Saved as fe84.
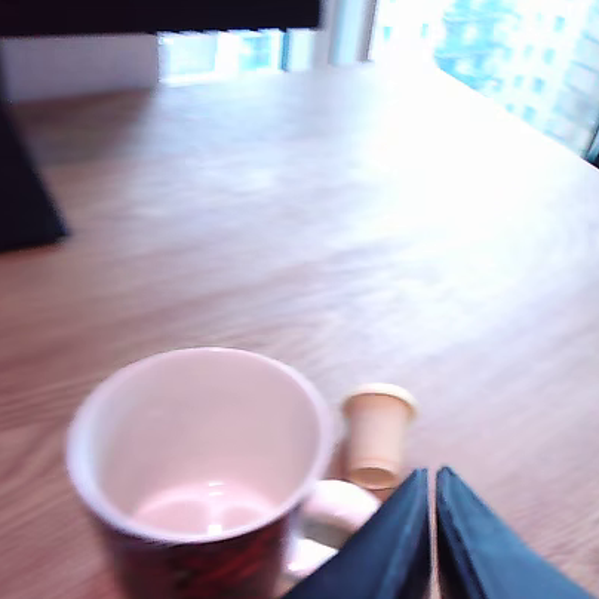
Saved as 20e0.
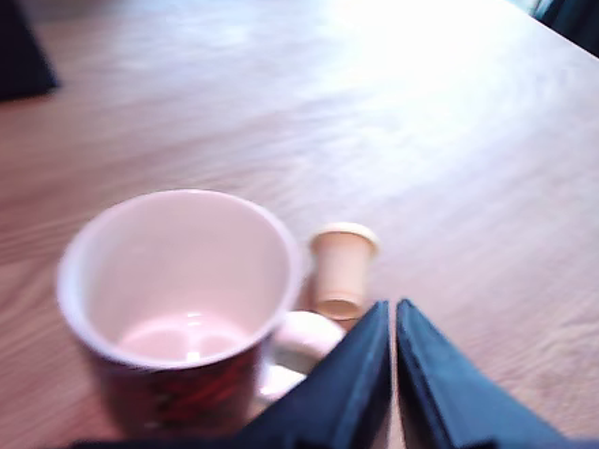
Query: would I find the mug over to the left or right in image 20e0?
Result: left
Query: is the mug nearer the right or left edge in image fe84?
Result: left
